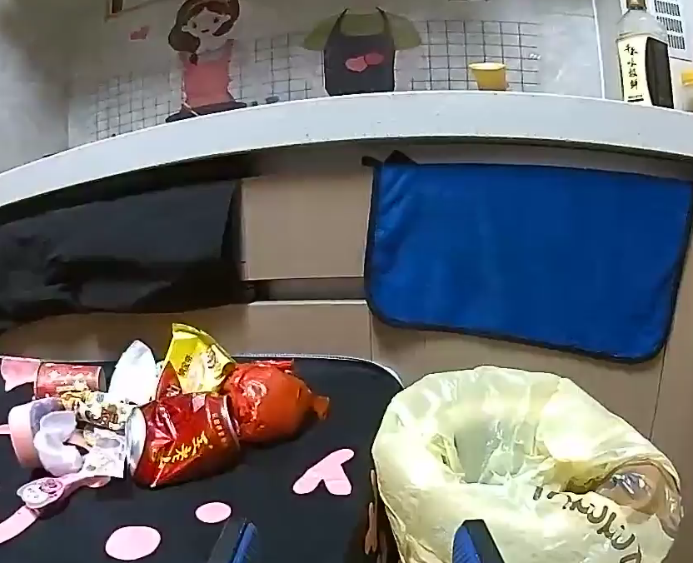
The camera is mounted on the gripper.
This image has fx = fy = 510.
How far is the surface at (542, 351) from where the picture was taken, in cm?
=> 57.1 centimetres
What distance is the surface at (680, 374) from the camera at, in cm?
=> 53.2 centimetres
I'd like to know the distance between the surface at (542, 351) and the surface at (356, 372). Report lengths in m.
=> 0.224 metres
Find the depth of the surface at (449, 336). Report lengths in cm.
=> 59.3 centimetres
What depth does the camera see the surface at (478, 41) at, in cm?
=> 105.0 centimetres
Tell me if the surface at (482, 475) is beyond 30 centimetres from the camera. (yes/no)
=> yes
